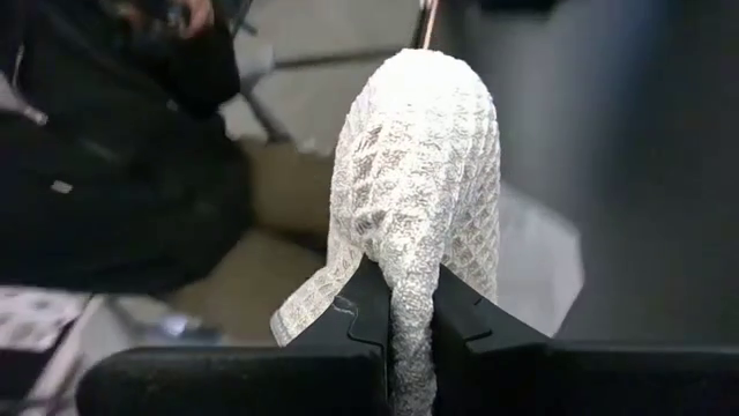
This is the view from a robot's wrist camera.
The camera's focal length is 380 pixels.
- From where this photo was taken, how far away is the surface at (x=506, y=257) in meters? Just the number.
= 0.356
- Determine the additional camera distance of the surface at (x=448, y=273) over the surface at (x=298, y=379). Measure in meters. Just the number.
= 0.055
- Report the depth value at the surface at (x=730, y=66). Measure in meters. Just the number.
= 0.368
